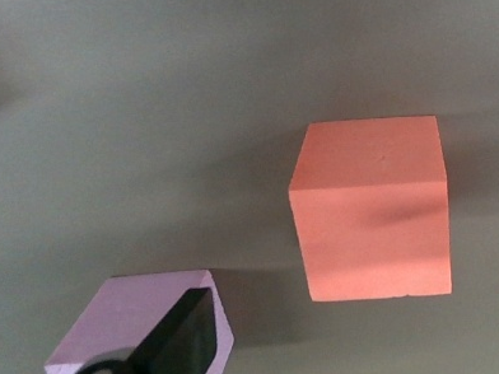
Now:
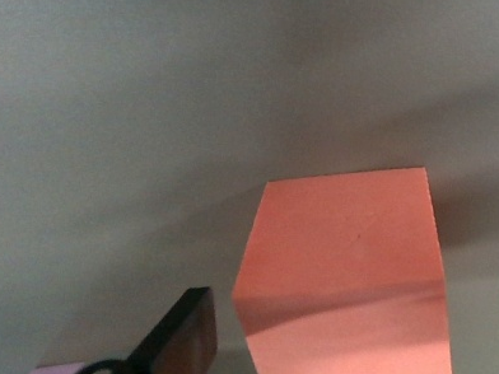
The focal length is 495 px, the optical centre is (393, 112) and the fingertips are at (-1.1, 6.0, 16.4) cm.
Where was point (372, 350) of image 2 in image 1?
[390, 243]
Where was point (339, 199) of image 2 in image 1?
[367, 134]
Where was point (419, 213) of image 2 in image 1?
[429, 143]
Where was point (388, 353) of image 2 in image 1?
[402, 246]
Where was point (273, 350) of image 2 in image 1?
[315, 238]
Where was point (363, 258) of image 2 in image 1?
[386, 169]
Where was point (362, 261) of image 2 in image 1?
[385, 171]
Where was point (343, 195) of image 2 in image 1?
[370, 132]
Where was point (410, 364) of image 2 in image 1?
[419, 257]
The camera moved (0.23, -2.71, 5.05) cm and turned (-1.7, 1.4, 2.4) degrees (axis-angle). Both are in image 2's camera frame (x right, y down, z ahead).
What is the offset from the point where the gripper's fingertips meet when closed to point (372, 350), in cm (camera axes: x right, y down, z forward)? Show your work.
Match in image 1: (390, 243)
Lens distortion: small
Without the rotation = (390, 243) rotated by (1.7, -1.4, -2.4) degrees = (383, 228)
Shift in y = 228 − 350 = -122 px
Pixels from centre = 228 − 112 = 116 px
Depth = (focal length × move down − pixels from centre × move ahead) / shift = (495 × (-2.71) − 116 × 5.05) / (-122) = (-1341.45 − 585.8) / (-122) = -1927.25 / (-122) = 15.8 cm
Right of the camera = (x − centre x) × depth / focal length = (372 − 393) × 15.8 / 495 = -0.7 cm
Down from the camera = (y − centre y) × depth / focal length = (350 − 112) × 15.8 / 495 = 7.6 cm
From the fingertips = (right, down, depth) − fingertips = (-0.7, 7.6, 15.8) − (-1.1, 6.0, 16.4) = (0.4, 1.6, -0.6) cm
Is that point where the fingertips would close? maybe
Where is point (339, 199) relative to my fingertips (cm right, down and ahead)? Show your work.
Match in image 1: (367, 134)
Lens distortion: small
Without the rotation = (367, 134) rotated by (1.7, -1.4, -2.4) degrees = (356, 121)
Shift in y = 121 − 199 = -78 px
Pixels from centre = 121 − 112 = 9 px
Depth = (focal length × move down − pixels from centre × move ahead) / shift = (495 × (-2.71) − 9 × 5.05) / (-78) = (-1341.45 − 45.45) / (-78) = -1386.9 / (-78) = 17.8 cm
Right of the camera = (x − centre x) × depth / focal length = (339 − 393) × 17.8 / 495 = -1.9 cm
Down from the camera = (y − centre y) × depth / focal length = (199 − 112) × 17.8 / 495 = 3.1 cm
From the fingertips = (right, down, depth) − fingertips = (-1.9, 3.1, 17.8) − (-1.1, 6.0, 16.4) = (-0.8, -2.9, 1.4) cm
Is that point where the fingertips would close? no
